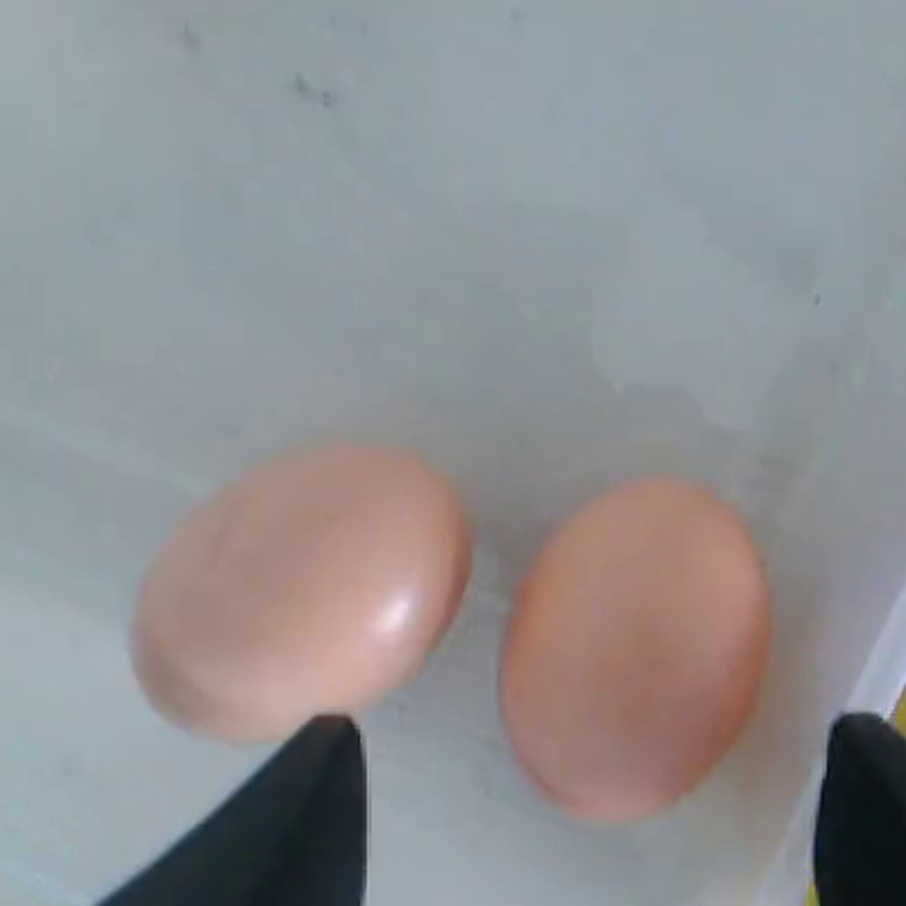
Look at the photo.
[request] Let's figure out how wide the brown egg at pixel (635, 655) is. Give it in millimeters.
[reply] Roughly 38 millimeters.
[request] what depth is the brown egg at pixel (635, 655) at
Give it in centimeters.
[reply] Roughly 16.3 centimeters.
